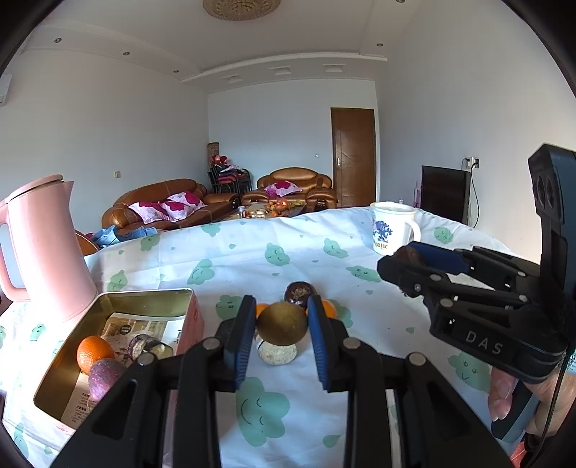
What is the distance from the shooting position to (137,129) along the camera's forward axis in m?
2.333

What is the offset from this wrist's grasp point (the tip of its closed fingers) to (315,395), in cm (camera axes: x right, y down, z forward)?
(2.9, 9.3, 2.5)

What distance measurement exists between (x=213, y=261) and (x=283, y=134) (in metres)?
4.222

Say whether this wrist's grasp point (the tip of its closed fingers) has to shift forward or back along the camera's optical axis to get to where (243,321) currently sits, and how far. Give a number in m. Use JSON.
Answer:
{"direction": "back", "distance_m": 0.040}

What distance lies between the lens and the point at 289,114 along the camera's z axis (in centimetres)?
380.6

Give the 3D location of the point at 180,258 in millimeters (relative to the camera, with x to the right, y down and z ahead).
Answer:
(-192, 23, 384)

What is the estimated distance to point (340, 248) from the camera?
0.457 m

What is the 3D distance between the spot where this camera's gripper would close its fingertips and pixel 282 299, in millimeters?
171

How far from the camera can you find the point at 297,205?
257.9cm

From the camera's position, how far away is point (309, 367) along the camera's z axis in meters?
0.187

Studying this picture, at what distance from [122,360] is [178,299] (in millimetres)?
107

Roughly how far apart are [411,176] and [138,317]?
3.239 m

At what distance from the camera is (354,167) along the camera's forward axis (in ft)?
13.017

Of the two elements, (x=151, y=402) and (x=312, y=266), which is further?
(x=312, y=266)

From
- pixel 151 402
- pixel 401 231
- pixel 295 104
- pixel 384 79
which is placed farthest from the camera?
pixel 295 104

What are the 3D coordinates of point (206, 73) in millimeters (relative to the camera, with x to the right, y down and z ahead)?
(-1346, -3101, 2878)

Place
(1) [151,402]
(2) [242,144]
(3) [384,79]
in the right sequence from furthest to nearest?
(2) [242,144]
(3) [384,79]
(1) [151,402]

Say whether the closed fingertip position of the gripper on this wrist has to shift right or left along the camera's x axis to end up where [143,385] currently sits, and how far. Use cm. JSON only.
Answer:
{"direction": "left", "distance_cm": 4.3}

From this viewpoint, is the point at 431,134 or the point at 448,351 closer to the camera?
the point at 448,351

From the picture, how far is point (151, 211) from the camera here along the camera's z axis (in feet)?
6.904

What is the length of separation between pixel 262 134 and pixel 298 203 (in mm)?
2240

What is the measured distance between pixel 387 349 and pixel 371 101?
470.8cm

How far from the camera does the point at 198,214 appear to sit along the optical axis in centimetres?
266.7

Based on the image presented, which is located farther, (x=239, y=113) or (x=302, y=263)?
(x=239, y=113)

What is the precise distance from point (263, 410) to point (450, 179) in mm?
1767

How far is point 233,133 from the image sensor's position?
411.0 cm

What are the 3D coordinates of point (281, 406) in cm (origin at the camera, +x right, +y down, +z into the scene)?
(0.0, 13.2, 14.7)
